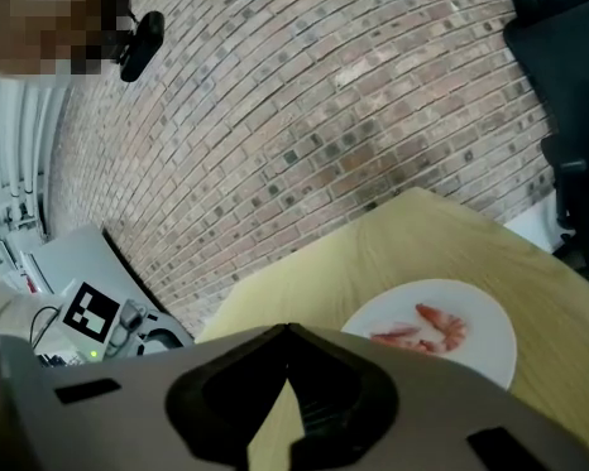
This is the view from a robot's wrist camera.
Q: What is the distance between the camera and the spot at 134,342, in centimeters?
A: Roughly 18.5 centimeters from the viewpoint.
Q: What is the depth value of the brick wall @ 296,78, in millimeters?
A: About 499 millimeters.
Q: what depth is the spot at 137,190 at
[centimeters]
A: It's 81.5 centimeters away.
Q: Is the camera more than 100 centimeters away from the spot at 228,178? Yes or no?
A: No.
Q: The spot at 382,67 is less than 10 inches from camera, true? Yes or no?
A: No.
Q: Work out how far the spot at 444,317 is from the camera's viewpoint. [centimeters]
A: Close to 13.1 centimeters.
